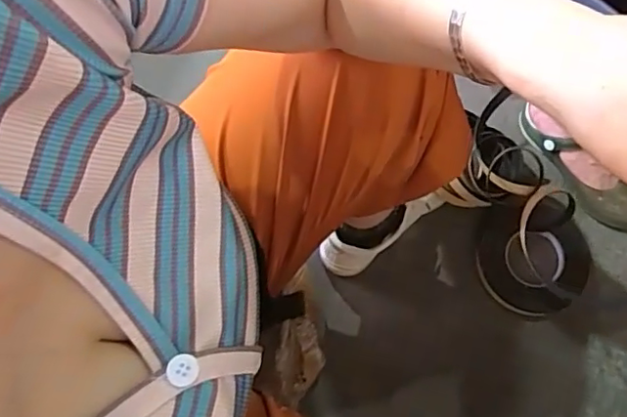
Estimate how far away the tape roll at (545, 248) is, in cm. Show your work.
Edges: (546, 195), (545, 316)
Real span ≈ 16.1 cm
Apparent span = √((546 - 545)² + (316 - 195)²) = 121 px
Focal length ≈ 580 px
Depth = focal length · real span / apparent span = 580 · 16.1 / 121 = 77.2 cm
